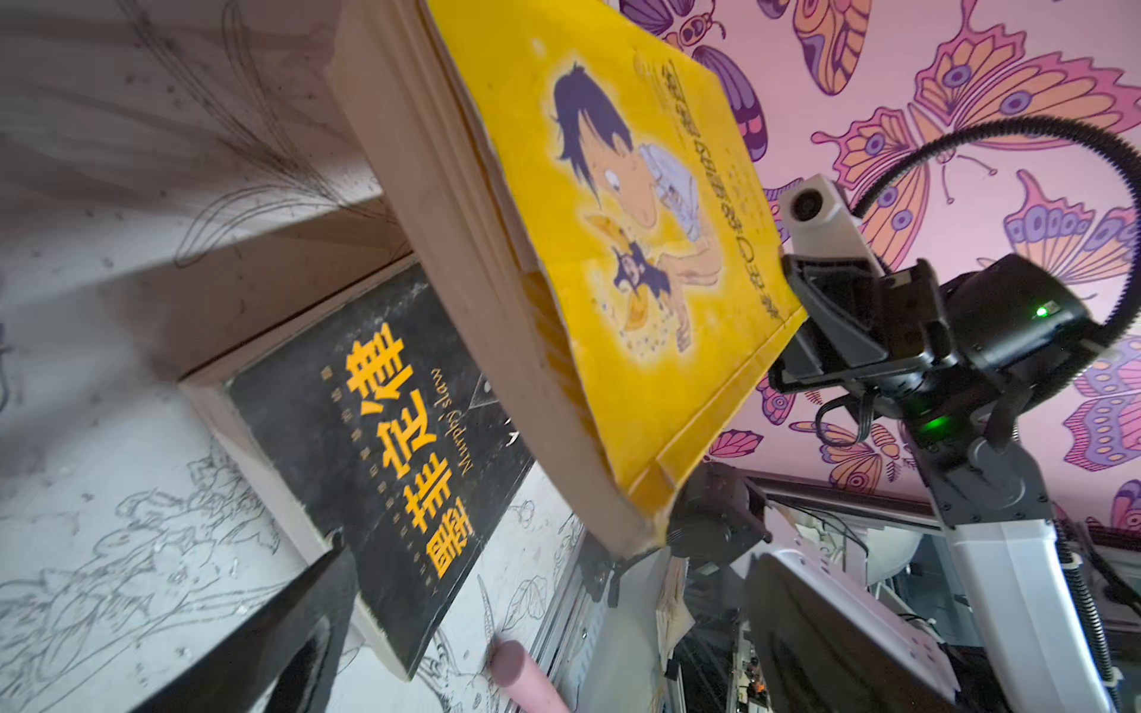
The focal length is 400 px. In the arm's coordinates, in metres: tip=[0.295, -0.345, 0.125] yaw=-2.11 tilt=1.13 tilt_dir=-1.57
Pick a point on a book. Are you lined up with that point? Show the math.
Book: pixel (358, 419)
Going straight down, the gripper lands at: (334, 517)
Error right in the image ≈ 0.009 m
Error up in the image ≈ 0.028 m
Image right, in the arm's axes = (cos(yaw), sin(yaw)) = (cos(-2.11), sin(-2.11)) = (-0.513, -0.858)
Image up, in the arm's axes = (-sin(yaw), cos(yaw)) = (0.858, -0.513)
Move = error right × image right + error up × image up = 0.009 × (-0.513, -0.858) + 0.028 × (0.858, -0.513) = (0.019, -0.022) m
Target = tip + move = (0.295, -0.345) + (0.019, -0.022) = (0.314, -0.367) m
Length of the move = √(0.019² + (-0.022)²) = 0.029 m
Lined up (within 0.02 m)? 0.029 ≥ 0.02, so no
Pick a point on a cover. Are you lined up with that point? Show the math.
Cover: pixel (612, 129)
Going straight down, the gripper lands at: (334, 517)
Error right in the image ≈ 0.036 m
Error up in the image ≈ 0.116 m
Image right, in the arm's axes = (cos(yaw), sin(yaw)) = (cos(-2.11), sin(-2.11)) = (-0.513, -0.858)
Image up, in the arm's axes = (-sin(yaw), cos(yaw)) = (0.858, -0.513)
Move = error right × image right + error up × image up = 0.036 × (-0.513, -0.858) + 0.116 × (0.858, -0.513) = (0.081, -0.090) m
Target = tip + move = (0.295, -0.345) + (0.081, -0.090) = (0.376, -0.435) m
Length of the move = √(0.081² + (-0.090)²) = 0.121 m
Lined up (within 0.02 m)? 0.121 ≥ 0.02, so no
